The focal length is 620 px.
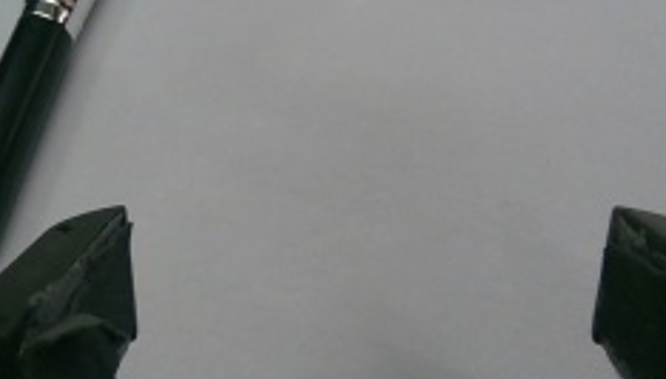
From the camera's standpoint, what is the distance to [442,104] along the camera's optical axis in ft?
0.601

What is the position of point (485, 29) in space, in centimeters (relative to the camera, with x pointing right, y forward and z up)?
(4.8, 20.0, 5.0)

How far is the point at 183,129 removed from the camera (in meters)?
0.178

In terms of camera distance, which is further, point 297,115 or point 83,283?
point 297,115

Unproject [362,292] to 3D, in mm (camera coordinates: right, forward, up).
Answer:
(7, 151, -25)

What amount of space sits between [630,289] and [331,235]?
8.2 cm

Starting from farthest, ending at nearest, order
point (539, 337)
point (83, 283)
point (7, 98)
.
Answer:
point (7, 98) → point (539, 337) → point (83, 283)

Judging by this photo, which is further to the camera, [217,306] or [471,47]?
[471,47]

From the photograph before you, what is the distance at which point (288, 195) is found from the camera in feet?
0.544

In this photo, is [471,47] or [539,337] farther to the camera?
[471,47]

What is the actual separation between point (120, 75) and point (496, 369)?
5.40 inches

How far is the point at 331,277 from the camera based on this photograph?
0.153m

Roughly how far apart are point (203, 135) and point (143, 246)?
1.49 inches

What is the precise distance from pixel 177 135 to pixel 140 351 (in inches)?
2.52

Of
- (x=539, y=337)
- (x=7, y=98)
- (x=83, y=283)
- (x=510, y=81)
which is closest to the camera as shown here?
(x=83, y=283)

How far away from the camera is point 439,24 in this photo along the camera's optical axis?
0.201m

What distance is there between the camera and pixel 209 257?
156 mm

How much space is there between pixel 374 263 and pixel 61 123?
0.332 ft

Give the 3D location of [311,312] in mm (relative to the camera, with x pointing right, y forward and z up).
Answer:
(-5, 148, -30)

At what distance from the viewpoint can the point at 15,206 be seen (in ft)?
0.540

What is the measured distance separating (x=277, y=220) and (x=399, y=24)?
81 millimetres

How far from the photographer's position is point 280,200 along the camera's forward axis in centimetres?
16.5

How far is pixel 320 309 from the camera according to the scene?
0.487 ft
